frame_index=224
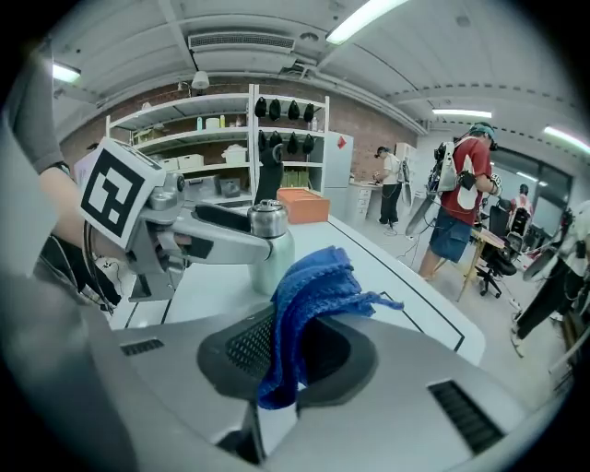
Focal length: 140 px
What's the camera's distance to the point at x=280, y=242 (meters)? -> 0.169
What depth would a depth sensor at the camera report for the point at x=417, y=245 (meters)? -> 1.925
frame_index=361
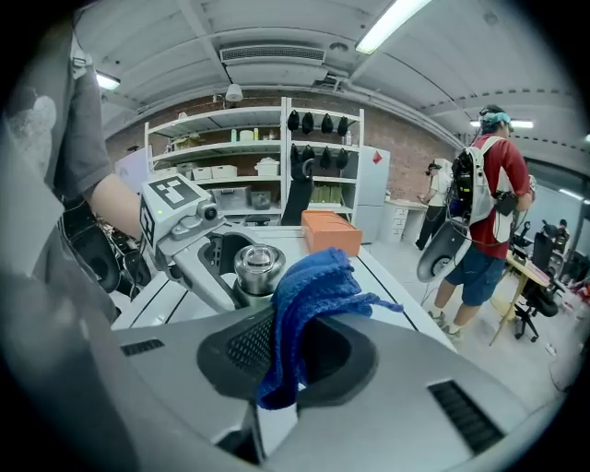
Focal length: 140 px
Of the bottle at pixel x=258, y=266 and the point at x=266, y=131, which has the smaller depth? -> bottle at pixel x=258, y=266
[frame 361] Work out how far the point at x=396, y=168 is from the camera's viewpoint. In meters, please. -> 2.351
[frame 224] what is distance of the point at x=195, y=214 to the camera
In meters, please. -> 0.127
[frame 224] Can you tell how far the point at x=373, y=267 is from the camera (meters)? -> 0.277
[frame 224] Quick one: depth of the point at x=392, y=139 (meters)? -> 2.764
